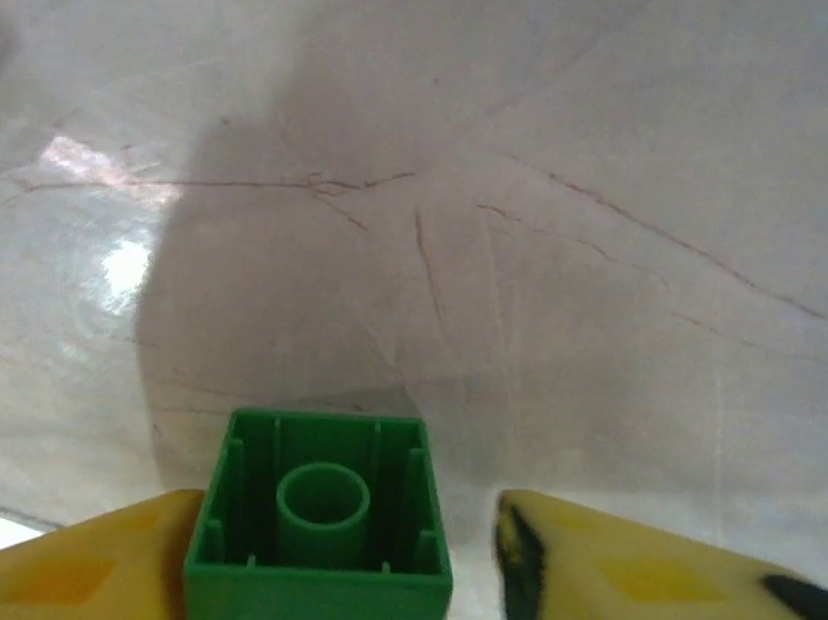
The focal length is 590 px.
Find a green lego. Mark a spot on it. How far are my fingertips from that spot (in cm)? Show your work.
Where the fingertips would meet: pixel (353, 520), depth ~ 9.3 cm
Green lego: pixel (318, 558), depth ~ 7.7 cm
Forward = object depth - fingertip depth = 7.7 - 9.3 = -1.6 cm
Right of the fingertips ~ -0.5 cm
Down from the fingertips ~ -0.1 cm
Straight-line distance = sqrt(forward**2 + right**2 + down**2) = sqrt((-1.6)**2 + (-0.5)**2 + (-0.1)**2) = 1.7 cm
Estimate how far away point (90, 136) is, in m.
0.077
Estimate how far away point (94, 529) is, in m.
0.076
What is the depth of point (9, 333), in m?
0.090
